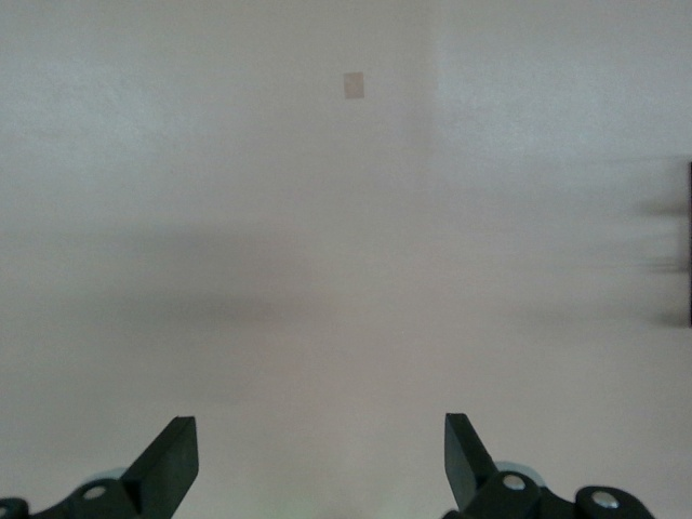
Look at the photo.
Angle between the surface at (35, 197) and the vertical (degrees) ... 90 degrees
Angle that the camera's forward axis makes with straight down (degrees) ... 12 degrees
